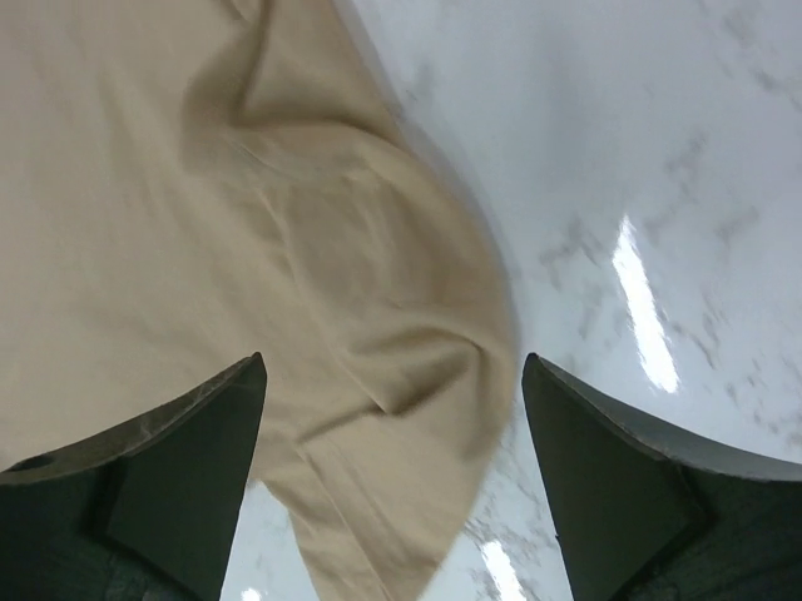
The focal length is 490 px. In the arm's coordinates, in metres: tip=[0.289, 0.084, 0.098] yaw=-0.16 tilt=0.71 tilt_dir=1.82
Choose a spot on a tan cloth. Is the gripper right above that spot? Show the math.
Tan cloth: pixel (218, 200)
Going straight down, the gripper lands at: (445, 315)
Offset right in the image ≈ -0.122 m
Offset up in the image ≈ 0.048 m
Image right, in the arm's axes = (cos(yaw), sin(yaw)) = (cos(-0.16), sin(-0.16)) = (0.987, -0.159)
Image up, in the arm's axes = (-sin(yaw), cos(yaw)) = (0.159, 0.987)
Move = offset right × image right + offset up × image up = -0.122 × (0.987, -0.159) + 0.048 × (0.159, 0.987) = (-0.113, 0.067) m
Goal = tip + move = (0.289, 0.084) + (-0.113, 0.067) = (0.176, 0.151) m
Distance to move = √((-0.113)² + 0.067²) = 0.131 m
Lined up (within 0.02 m)? 0.131 ≥ 0.02, so no
